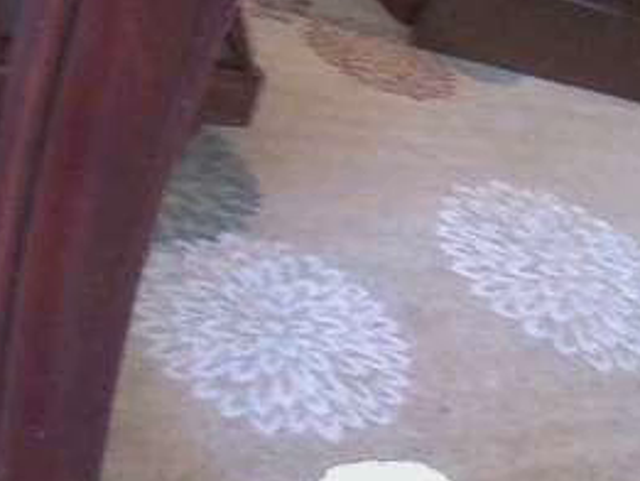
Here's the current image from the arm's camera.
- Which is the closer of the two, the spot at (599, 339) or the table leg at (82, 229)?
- the table leg at (82, 229)
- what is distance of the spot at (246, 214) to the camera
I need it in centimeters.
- 124.4 cm
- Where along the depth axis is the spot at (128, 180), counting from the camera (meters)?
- 0.401 m
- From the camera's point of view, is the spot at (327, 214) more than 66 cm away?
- yes
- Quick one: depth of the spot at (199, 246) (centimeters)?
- 114.7 cm
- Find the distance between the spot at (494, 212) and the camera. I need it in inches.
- 58.3 in
